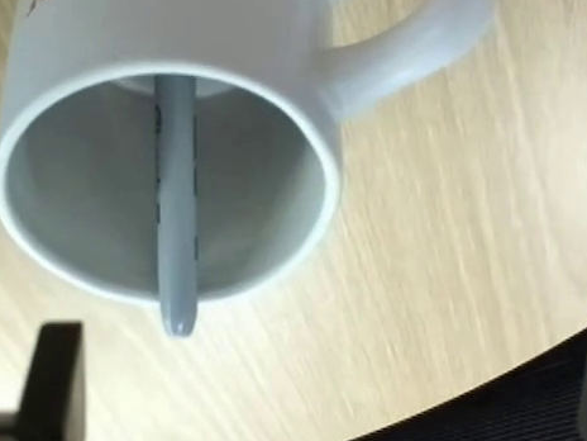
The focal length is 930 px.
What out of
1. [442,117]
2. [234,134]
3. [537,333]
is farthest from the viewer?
[537,333]

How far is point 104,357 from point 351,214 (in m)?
0.149

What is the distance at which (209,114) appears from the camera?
11.80 inches

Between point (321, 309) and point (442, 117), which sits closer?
point (442, 117)

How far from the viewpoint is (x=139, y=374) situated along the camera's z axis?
0.461 m

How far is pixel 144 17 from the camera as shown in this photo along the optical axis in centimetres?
21.8

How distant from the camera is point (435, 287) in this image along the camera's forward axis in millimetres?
425

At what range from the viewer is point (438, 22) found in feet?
0.741

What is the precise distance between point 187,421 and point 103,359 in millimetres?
70

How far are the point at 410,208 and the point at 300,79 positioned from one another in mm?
172

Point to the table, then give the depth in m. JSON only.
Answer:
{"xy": [504, 200], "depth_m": 0.390}

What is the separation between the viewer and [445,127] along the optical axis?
0.360 meters

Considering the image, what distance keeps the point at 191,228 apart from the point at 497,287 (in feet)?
0.682

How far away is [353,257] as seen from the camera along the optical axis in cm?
40.8

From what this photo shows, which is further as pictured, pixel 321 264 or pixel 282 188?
pixel 321 264

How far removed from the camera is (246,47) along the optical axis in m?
0.219

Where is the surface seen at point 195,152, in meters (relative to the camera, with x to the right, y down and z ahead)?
(-0.031, -0.021, 0.293)

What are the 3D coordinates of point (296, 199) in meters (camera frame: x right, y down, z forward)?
(0.000, -0.006, 0.255)
